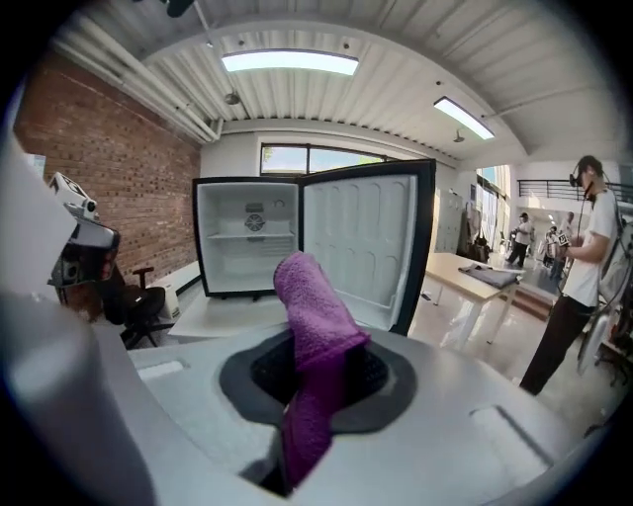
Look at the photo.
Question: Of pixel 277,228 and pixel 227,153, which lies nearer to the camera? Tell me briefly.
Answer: Pixel 277,228.

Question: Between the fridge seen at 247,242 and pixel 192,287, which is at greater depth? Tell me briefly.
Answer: Farther: pixel 192,287

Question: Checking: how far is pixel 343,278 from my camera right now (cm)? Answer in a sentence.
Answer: The camera is 43.8 cm from pixel 343,278.

